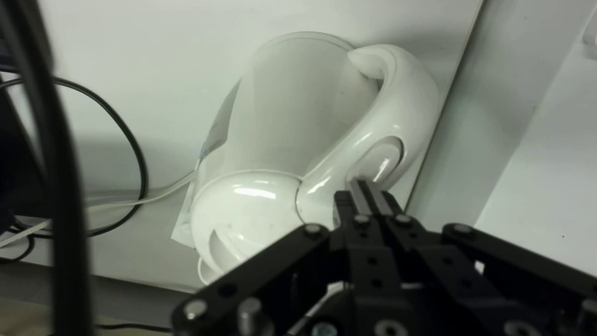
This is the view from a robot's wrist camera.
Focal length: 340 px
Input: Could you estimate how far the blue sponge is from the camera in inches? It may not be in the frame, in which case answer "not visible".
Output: not visible
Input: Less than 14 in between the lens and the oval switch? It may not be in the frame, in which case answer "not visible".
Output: Yes
